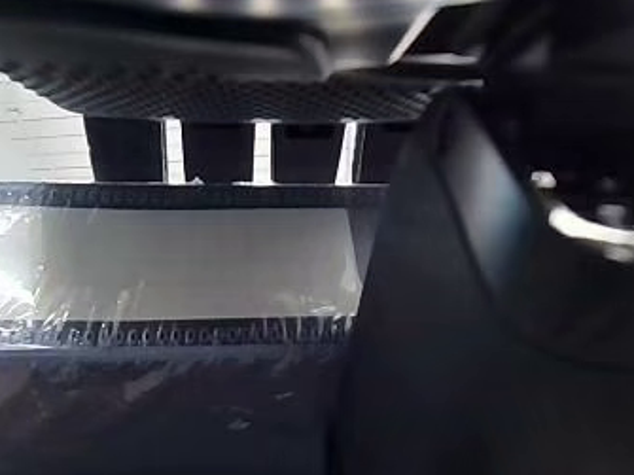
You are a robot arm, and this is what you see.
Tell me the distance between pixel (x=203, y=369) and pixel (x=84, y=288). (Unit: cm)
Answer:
2.3 cm
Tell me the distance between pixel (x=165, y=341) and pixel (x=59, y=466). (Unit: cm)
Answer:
4.1 cm
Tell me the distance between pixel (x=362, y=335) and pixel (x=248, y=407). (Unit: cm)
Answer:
3.0 cm
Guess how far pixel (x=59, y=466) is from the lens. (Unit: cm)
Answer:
9.5 cm
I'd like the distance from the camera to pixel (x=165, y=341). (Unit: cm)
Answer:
7.5 cm
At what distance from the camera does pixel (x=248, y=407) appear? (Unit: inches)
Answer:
3.3 in
